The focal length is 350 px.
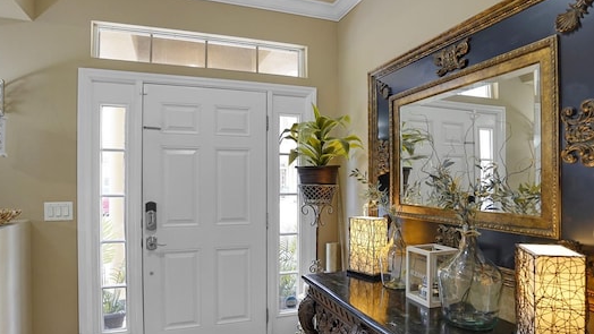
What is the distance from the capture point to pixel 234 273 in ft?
9.03

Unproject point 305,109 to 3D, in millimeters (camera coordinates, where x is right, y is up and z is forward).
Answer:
(70, 483, 2998)

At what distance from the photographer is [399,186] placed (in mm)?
2144

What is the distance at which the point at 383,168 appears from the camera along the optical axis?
2.29 m

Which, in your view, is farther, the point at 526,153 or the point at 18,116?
the point at 18,116

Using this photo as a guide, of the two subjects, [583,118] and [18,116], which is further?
[18,116]

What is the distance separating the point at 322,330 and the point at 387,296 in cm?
43

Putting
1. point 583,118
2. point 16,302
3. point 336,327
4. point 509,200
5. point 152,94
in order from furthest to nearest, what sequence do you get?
point 152,94 → point 16,302 → point 336,327 → point 509,200 → point 583,118

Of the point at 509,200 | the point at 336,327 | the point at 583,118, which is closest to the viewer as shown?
the point at 583,118

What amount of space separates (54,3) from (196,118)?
1.18 metres

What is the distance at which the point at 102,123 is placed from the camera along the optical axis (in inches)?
98.6

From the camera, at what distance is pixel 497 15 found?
1.54 metres

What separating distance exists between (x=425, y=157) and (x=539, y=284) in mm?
1008

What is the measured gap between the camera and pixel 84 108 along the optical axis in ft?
8.02

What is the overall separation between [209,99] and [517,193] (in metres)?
2.12

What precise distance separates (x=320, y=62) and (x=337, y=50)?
0.64 feet

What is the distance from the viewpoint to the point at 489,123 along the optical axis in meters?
1.60

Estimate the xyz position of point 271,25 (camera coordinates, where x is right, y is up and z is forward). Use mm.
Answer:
(-208, 1146, 2916)

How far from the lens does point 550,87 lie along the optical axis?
4.32 feet

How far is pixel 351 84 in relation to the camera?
2.83 meters

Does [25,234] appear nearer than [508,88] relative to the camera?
No

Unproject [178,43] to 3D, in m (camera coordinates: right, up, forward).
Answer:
(-0.91, 0.95, 2.75)

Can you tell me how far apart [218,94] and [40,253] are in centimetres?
165
